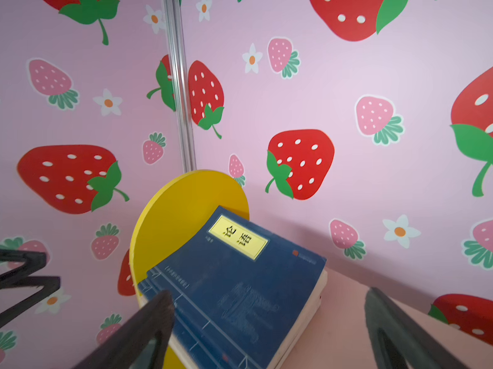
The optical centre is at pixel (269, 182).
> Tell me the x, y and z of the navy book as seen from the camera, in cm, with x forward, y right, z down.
(24.5, -3.4, 10.5)
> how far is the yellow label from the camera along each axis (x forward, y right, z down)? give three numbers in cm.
(29.9, -5.3, 6.7)
